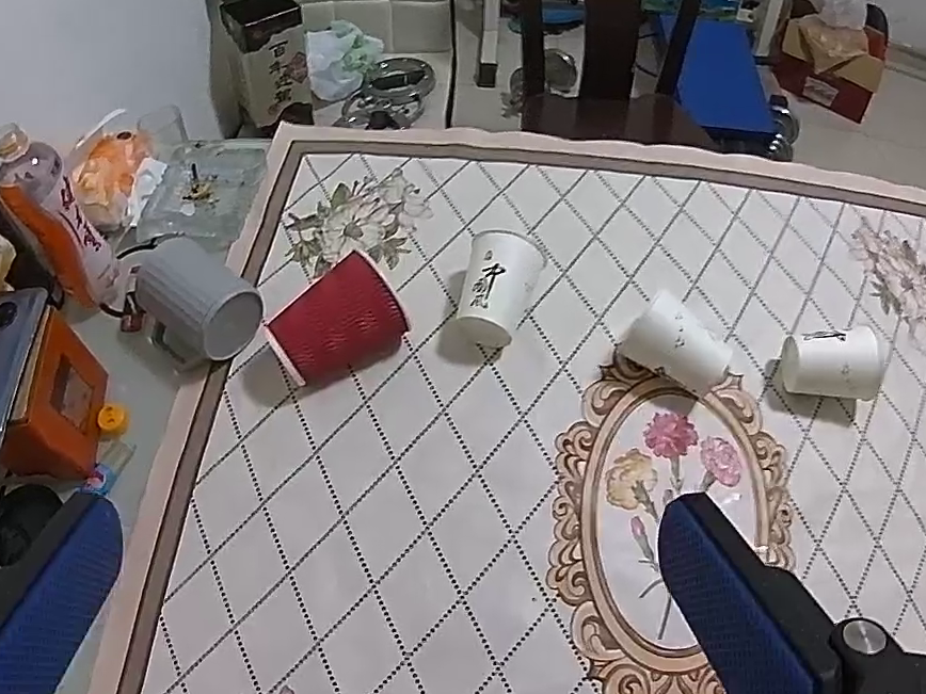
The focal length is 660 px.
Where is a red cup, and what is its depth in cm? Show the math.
Position in the image: (348, 320)
Edge pixels: (277, 358), (391, 289)
Size in the image = sqrt((391 - 277)^2 + (358 - 289)^2) = 133 px
True size: about 11.4 cm
Distance from the camera = focal length * true size / size in the image = 660 * 11.4 / 133 = 56.6 cm
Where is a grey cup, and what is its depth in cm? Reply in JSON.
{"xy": [206, 310], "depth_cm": 56.2}
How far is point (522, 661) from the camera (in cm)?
43.3
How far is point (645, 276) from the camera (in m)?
0.63
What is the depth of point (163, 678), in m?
0.44
